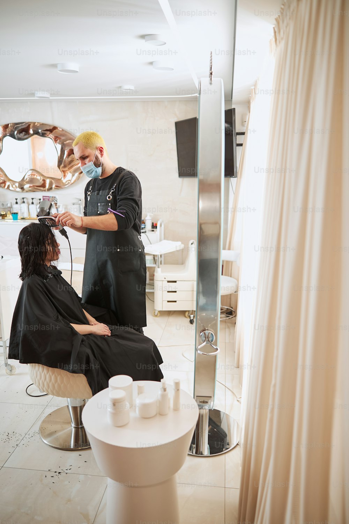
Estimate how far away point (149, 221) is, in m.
4.344
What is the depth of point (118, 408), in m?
1.283
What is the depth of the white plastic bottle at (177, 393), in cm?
139.1
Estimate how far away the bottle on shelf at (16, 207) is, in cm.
461.7
